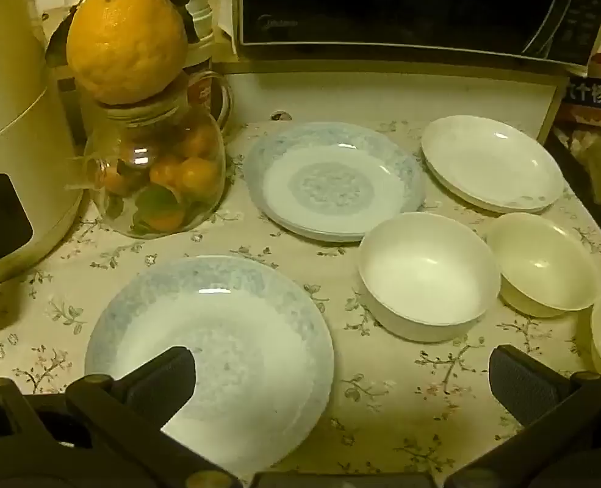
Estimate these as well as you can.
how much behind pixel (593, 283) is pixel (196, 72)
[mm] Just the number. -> 68
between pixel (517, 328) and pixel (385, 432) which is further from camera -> pixel (517, 328)
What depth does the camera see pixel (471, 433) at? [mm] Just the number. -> 291
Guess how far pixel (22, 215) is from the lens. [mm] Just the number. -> 343
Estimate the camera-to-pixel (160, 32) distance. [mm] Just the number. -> 298
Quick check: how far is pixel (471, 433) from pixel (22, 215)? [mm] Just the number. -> 404
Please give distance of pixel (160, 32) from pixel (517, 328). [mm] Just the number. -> 375
